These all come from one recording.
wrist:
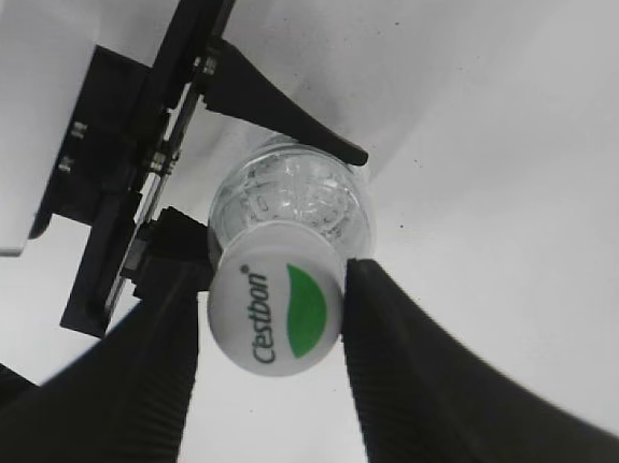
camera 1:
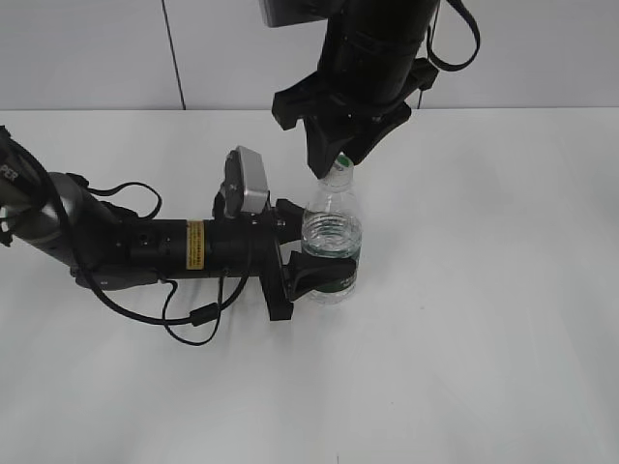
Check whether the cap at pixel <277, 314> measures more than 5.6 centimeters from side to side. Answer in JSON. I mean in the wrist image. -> {"result": false}
